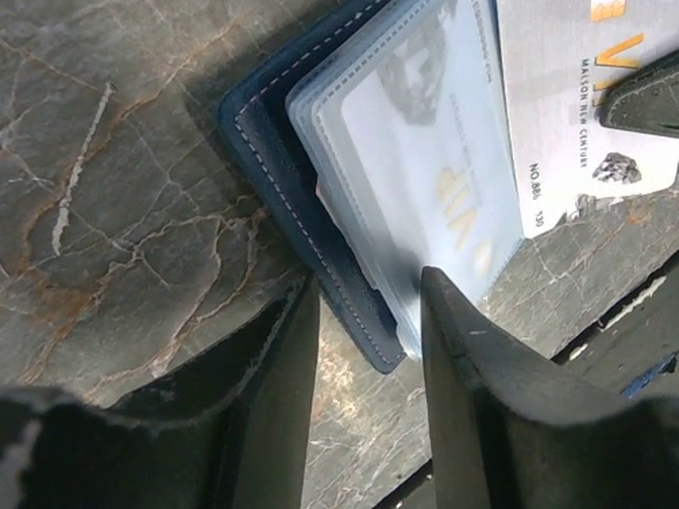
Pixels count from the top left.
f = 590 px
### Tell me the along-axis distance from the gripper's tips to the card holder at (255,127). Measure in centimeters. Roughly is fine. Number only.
1

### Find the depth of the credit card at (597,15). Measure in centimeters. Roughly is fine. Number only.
15

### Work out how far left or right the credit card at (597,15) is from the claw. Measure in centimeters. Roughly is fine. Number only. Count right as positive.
+6

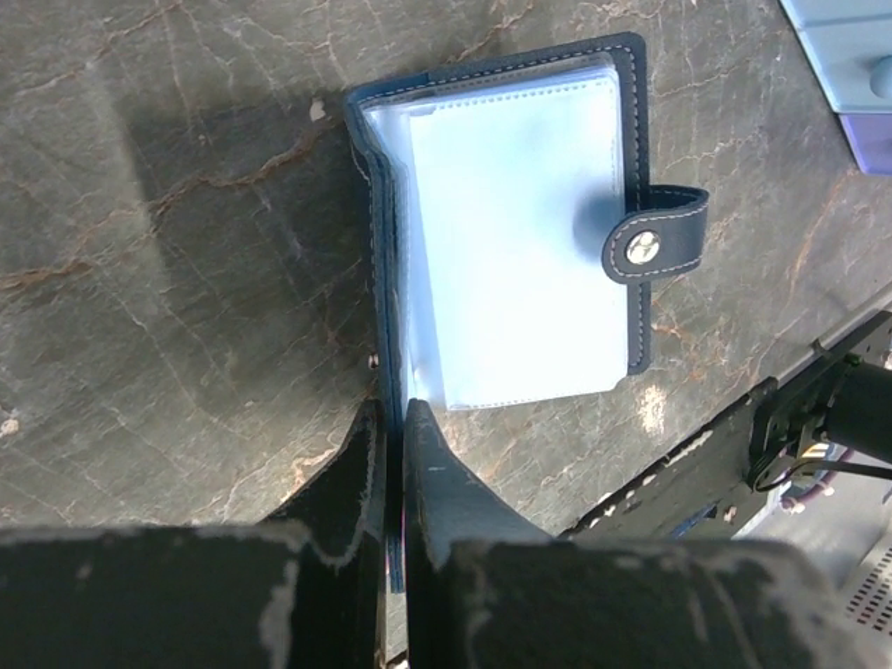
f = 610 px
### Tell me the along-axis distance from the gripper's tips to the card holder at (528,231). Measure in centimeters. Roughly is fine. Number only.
4

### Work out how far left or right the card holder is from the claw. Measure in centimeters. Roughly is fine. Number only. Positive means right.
+3

